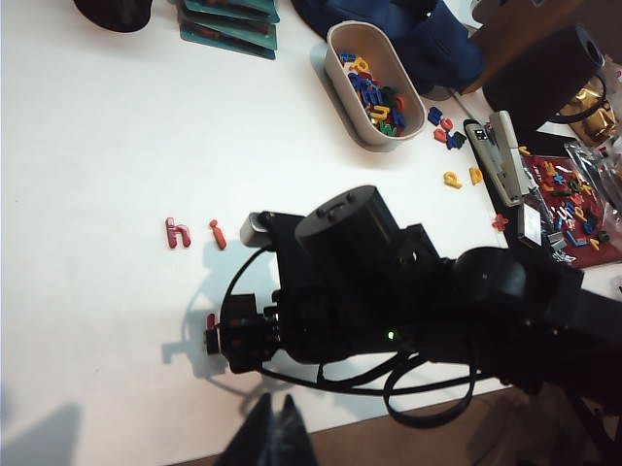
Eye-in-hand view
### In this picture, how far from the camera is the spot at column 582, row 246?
803mm

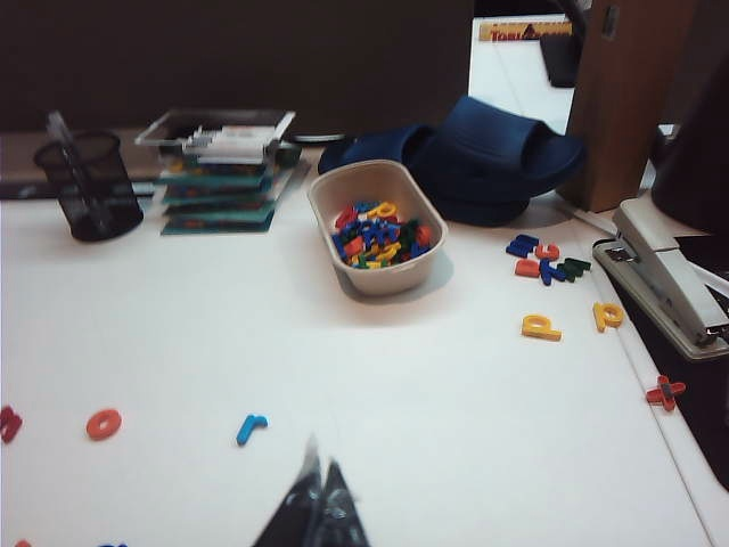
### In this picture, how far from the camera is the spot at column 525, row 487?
343mm

